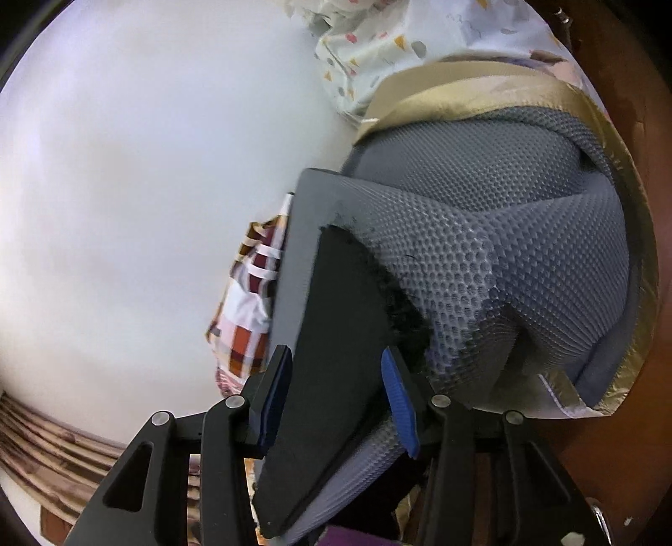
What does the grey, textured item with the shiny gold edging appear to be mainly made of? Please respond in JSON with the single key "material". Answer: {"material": "mesh fabric"}
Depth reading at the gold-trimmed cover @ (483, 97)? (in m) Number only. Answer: 0.172
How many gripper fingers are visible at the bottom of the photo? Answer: Two
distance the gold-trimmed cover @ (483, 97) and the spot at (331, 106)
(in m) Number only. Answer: 0.598
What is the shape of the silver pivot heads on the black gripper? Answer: Round
